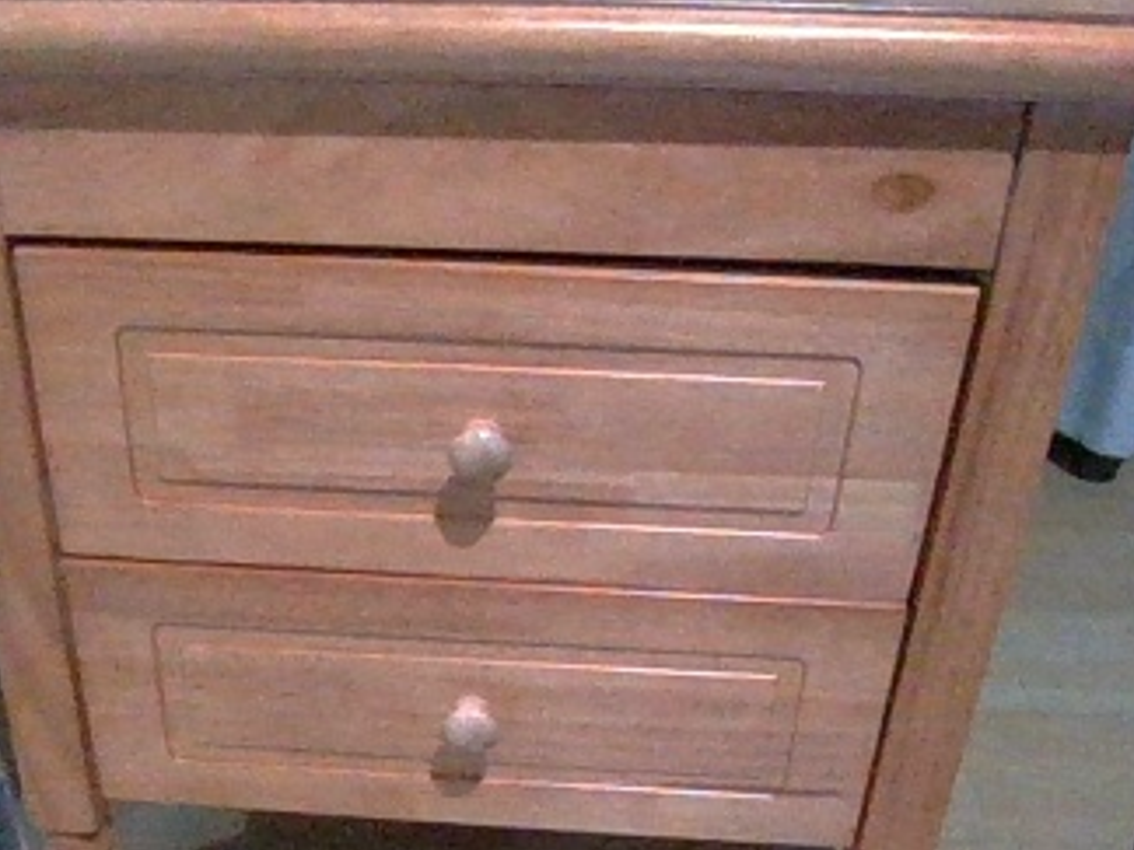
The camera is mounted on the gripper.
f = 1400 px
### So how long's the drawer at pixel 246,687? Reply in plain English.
353 mm.

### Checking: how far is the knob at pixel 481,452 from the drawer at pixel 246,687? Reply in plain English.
My estimate is 163 mm.

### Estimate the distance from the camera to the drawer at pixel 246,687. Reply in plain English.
Its depth is about 630 mm.

